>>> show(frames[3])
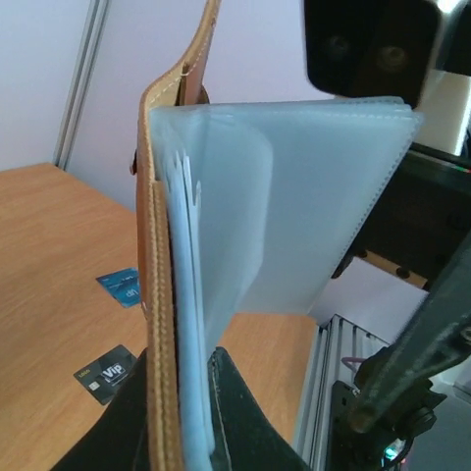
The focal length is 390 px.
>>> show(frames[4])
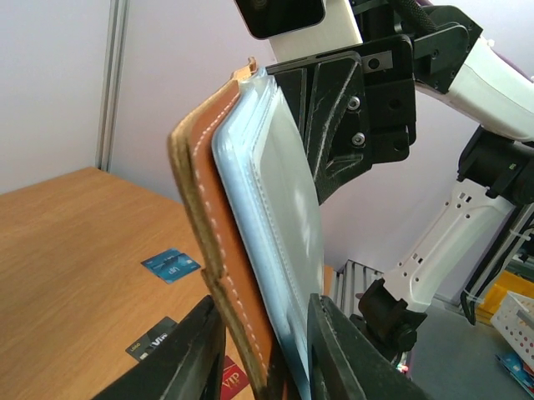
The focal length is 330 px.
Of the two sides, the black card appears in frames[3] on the left.
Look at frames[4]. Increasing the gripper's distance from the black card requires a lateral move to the right.
